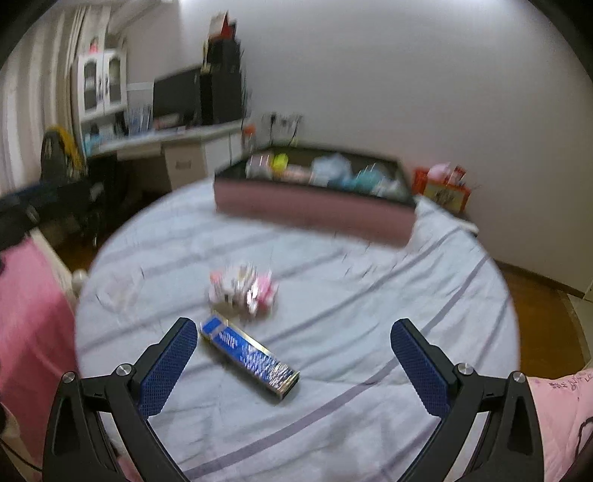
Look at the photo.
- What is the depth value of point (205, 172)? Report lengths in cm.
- 111 centimetres
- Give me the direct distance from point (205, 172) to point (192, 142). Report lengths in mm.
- 181 millimetres
